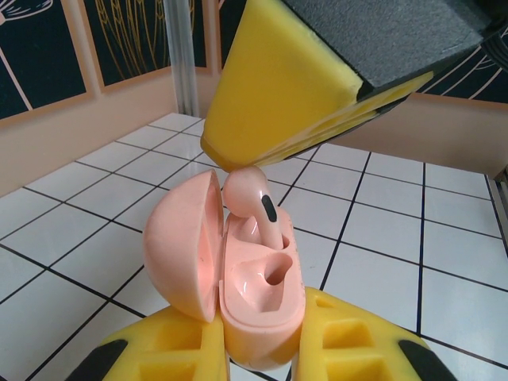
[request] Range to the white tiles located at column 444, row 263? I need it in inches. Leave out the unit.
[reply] 15.0
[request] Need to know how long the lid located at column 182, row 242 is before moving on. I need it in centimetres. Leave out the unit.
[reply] 3.2
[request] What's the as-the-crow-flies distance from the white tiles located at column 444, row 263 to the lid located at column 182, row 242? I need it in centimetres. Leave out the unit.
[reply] 40.9
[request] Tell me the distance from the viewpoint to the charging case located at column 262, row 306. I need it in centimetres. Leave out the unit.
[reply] 7.4
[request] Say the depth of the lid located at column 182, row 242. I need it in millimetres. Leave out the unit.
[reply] 65
